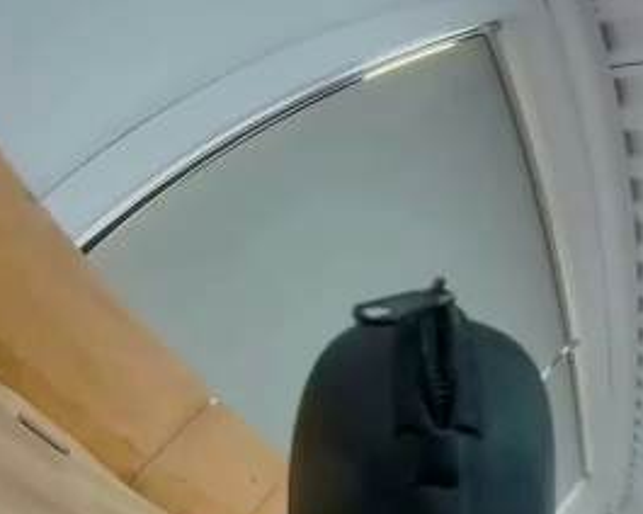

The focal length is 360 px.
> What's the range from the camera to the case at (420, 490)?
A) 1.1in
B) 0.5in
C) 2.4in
C)
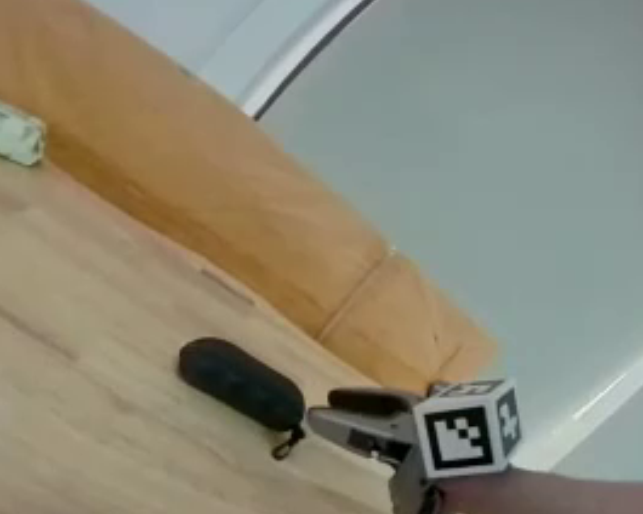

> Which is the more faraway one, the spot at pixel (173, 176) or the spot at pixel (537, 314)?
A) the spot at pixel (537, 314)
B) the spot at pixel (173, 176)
A)
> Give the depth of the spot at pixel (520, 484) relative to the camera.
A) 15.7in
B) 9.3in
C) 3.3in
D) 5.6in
B)
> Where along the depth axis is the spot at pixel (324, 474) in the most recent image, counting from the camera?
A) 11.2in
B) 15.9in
B)
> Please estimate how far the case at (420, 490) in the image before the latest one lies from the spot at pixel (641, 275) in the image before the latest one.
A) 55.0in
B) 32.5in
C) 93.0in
C)
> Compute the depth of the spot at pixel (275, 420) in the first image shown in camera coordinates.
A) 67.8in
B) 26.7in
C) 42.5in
C)
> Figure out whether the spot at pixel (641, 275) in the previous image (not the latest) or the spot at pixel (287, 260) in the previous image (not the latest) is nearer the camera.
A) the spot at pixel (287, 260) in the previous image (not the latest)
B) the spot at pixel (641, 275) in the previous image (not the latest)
A)
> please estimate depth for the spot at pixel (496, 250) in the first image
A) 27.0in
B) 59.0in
B)
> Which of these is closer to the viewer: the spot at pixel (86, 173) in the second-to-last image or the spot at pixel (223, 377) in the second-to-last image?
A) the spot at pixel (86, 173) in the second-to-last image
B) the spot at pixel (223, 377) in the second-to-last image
A)
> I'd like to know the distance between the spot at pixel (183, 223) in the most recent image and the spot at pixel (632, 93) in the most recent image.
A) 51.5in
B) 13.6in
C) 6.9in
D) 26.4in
A)
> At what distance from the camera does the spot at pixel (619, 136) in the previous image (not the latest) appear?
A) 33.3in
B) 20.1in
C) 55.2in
C)
